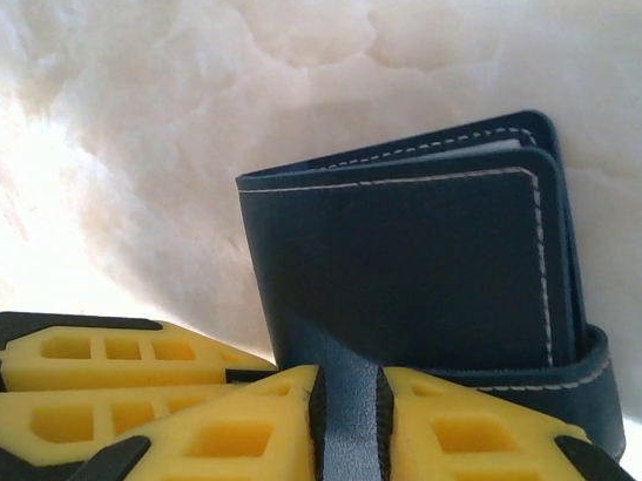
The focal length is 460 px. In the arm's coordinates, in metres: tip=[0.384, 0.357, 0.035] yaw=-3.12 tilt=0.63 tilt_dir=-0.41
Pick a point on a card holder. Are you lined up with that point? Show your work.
Card holder: at (410, 268)
Where the gripper would land if lowered vertically: (369, 375)
Error right in the picture ≈ 0.011 m
Error up in the picture ≈ 0.026 m
Picture right, in the arm's axes = (cos(yaw), sin(yaw)) = (cos(-3.12), sin(-3.12)) = (-1.000, -0.022)
Picture up, in the arm's axes = (-sin(yaw), cos(yaw)) = (0.022, -1.000)
Move = error right · picture right + error up · picture up = 0.011 · (-1.000, -0.022) + 0.026 · (0.022, -1.000) = (-0.010, -0.026) m
Target = tip + move = (0.384, 0.357) + (-0.010, -0.026) = (0.374, 0.331) m
Length of the move = √((-0.010)² + (-0.026)²) = 0.028 m
Lined up (within 0.02 m)? 0.028 ≥ 0.02, so no
